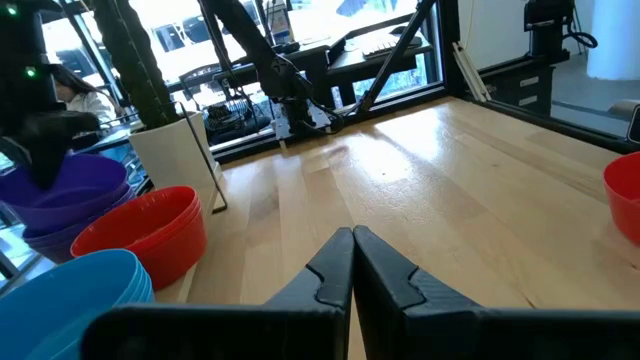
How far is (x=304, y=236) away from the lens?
0.411 metres

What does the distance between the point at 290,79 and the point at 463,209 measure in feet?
1.481

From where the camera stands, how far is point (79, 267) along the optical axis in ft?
0.820

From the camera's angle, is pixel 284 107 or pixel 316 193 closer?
pixel 316 193

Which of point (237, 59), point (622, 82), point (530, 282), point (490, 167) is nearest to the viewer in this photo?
point (530, 282)

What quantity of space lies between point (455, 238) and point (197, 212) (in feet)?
0.873

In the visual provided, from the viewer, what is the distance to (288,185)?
0.561 metres

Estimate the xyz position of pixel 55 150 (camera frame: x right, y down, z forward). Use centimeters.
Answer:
(-31.6, -3.9, 37.9)

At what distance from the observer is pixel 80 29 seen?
2841 mm

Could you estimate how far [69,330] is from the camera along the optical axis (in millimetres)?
256

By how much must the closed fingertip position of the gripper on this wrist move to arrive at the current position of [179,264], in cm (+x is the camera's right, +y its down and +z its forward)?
(-14.9, 5.9, 20.1)

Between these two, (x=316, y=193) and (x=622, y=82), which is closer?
(x=316, y=193)

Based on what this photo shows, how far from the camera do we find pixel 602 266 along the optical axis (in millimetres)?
262

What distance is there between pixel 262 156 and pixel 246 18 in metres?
0.281

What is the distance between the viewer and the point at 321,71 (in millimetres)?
1144

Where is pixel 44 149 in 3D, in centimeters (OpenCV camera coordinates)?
(-32.2, -3.9, 37.0)

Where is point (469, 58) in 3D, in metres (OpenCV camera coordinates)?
(0.320, -0.273, 0.702)

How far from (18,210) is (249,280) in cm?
26.3

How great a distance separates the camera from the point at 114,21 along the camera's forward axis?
19.16 inches

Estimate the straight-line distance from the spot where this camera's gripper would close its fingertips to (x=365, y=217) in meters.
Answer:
0.308

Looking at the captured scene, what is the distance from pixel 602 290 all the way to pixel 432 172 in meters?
0.254

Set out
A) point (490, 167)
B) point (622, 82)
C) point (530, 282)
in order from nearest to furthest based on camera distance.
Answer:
point (530, 282), point (490, 167), point (622, 82)

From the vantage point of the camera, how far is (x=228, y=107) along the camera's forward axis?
2.933 metres

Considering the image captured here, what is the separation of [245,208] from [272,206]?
0.049 meters

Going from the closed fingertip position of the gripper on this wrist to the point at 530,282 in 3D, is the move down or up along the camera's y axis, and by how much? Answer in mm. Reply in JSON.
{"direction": "down", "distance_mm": 63}

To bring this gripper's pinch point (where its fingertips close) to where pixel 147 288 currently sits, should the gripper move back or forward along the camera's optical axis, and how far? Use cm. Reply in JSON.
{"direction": "forward", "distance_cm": 11.1}

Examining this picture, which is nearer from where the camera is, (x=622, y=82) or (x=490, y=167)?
(x=490, y=167)
